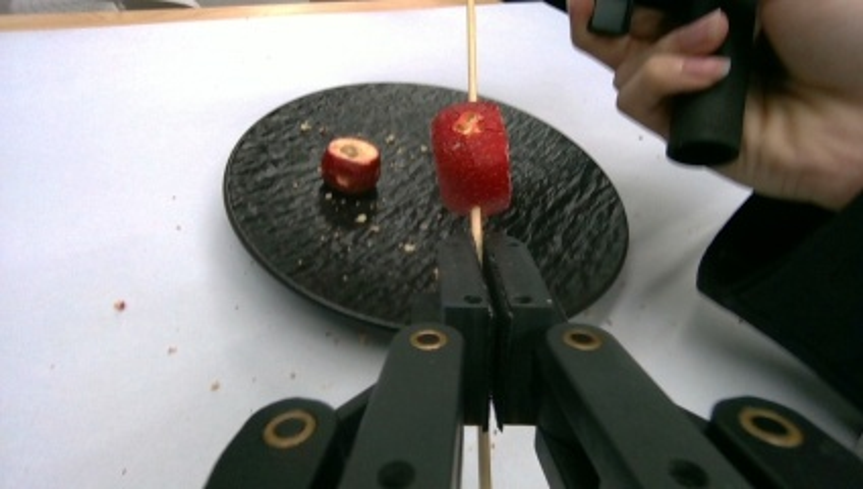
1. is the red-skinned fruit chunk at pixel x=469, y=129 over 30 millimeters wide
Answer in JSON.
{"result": false}
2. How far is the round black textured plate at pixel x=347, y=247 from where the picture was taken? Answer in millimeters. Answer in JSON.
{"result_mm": 202}
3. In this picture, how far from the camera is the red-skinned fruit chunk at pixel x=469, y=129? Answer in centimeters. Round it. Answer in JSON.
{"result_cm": 10}
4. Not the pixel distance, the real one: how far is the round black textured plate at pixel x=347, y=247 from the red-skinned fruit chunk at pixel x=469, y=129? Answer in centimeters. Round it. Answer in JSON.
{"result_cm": 11}
